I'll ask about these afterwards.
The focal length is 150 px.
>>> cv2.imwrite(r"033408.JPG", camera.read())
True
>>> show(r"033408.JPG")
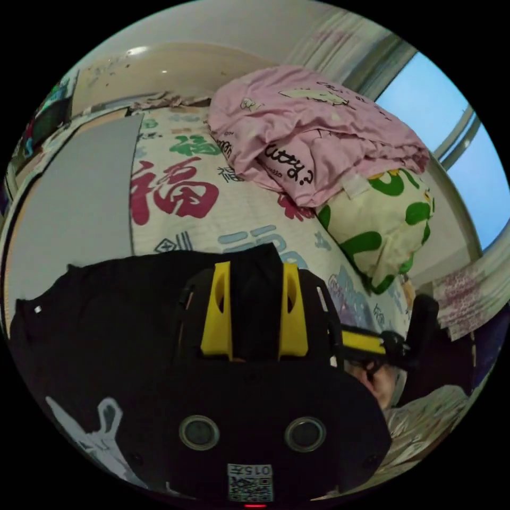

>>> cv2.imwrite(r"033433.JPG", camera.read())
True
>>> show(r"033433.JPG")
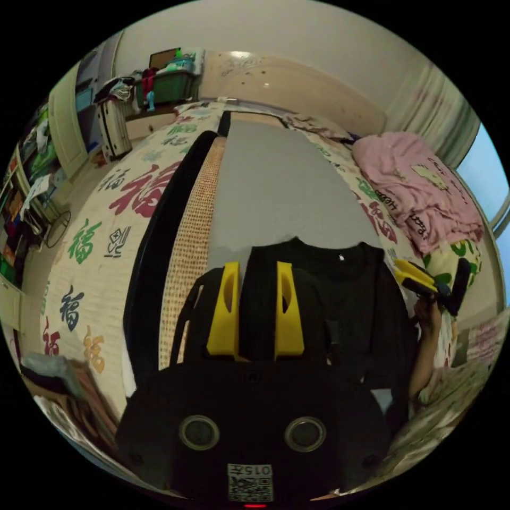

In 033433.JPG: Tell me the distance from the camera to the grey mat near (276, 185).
~37.3 centimetres.

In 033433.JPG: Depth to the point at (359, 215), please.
~41.1 centimetres.

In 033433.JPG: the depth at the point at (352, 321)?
~22.7 centimetres.

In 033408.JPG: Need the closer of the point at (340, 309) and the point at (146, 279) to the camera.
The point at (146, 279).

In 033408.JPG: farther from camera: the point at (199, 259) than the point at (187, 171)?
No.

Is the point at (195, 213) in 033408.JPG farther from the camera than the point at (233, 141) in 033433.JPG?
No.

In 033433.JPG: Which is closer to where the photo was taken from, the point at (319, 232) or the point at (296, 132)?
The point at (319, 232).

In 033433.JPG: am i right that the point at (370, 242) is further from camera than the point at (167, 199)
Yes.

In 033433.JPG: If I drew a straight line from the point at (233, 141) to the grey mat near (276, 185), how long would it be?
~32.6 centimetres.

